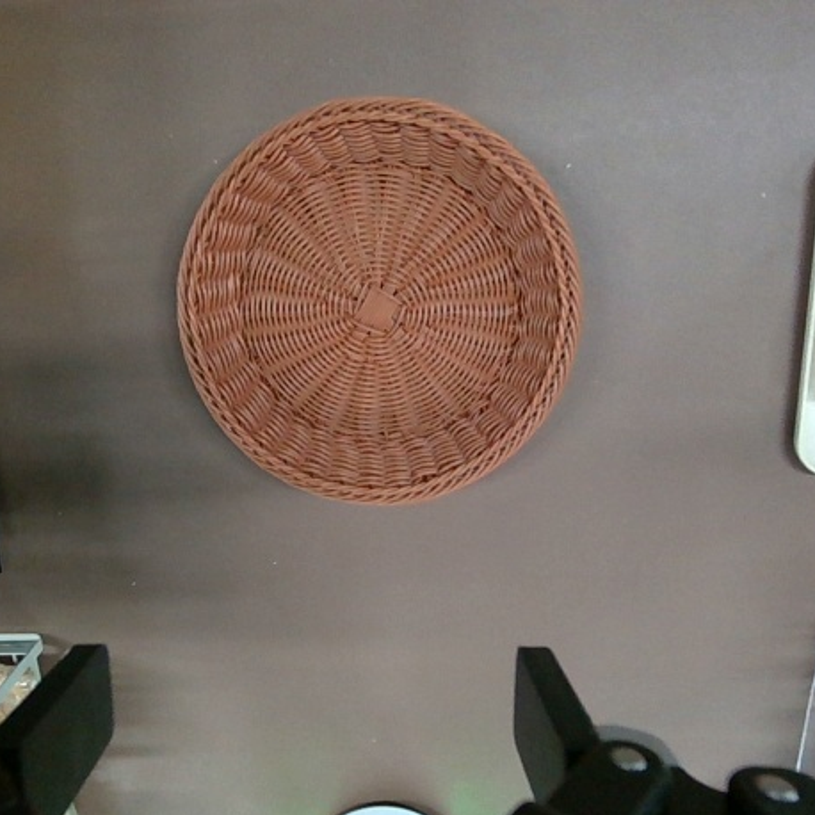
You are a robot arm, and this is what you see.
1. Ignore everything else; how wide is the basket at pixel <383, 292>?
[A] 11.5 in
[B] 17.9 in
A
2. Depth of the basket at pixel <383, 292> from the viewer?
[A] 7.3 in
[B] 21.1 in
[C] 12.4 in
B
